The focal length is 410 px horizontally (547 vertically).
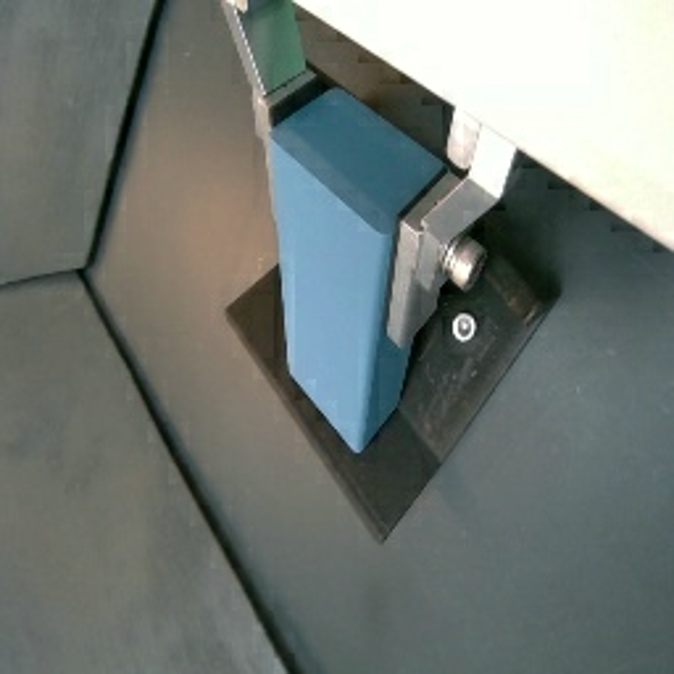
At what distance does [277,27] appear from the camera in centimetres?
12.7

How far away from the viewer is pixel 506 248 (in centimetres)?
17.9

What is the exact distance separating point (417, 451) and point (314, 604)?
111mm

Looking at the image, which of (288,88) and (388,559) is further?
(388,559)

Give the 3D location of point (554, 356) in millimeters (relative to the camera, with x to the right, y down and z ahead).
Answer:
(94, 6, 171)

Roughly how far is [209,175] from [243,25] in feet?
0.535

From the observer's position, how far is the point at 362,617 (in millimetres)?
233

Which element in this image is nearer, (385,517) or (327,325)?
(327,325)

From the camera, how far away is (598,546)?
0.548ft

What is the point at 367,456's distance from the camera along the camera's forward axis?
0.634 ft

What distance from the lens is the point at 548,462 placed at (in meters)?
0.175

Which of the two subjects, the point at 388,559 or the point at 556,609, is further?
the point at 388,559

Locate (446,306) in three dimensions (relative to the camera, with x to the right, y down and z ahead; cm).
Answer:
(5.3, -1.0, 18.7)

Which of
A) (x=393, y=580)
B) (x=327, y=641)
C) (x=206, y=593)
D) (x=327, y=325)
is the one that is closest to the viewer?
(x=327, y=325)

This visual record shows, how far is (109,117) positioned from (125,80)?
0.083 ft

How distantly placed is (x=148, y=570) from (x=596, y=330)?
28.1cm

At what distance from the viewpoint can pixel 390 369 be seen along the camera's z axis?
0.167m

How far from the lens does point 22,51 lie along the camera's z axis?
287 mm

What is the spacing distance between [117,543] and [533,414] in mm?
269

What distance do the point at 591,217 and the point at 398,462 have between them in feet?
0.365

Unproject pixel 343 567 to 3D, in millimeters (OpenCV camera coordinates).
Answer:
(8, 100, 237)

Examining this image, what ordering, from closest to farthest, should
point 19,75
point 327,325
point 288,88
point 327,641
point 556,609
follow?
point 288,88 < point 327,325 < point 556,609 < point 327,641 < point 19,75

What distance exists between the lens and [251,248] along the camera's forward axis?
0.257 m
